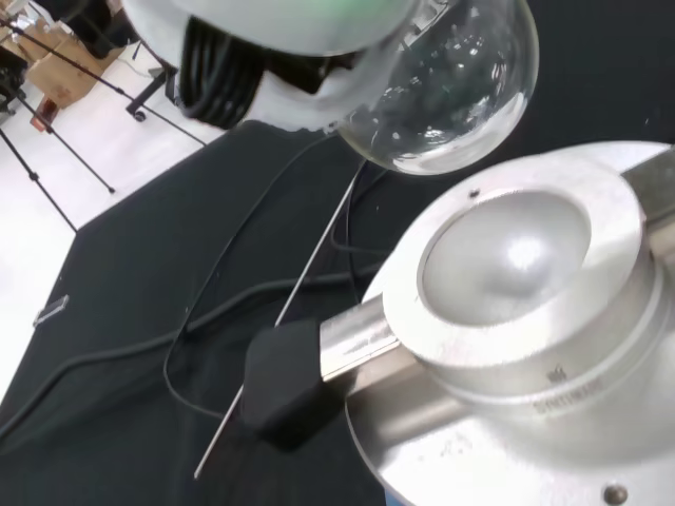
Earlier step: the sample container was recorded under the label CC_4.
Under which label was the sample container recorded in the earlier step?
The label CC_4.

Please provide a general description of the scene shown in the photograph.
The photograph shows a metallic apparatus with a round, shallow recess, standing on a covered work surface. A clear, rounded glass vessel is visible near the top, beside part of a pale device. Cables and a thin rod lie across the surface, and slender stand legs and a cardboard box appear in the background.

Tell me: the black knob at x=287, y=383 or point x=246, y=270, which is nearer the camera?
the black knob at x=287, y=383

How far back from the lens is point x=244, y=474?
359 millimeters

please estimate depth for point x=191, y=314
502 millimeters

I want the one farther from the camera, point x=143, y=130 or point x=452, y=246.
point x=143, y=130

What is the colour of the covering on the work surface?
The covering on the work surface is black.

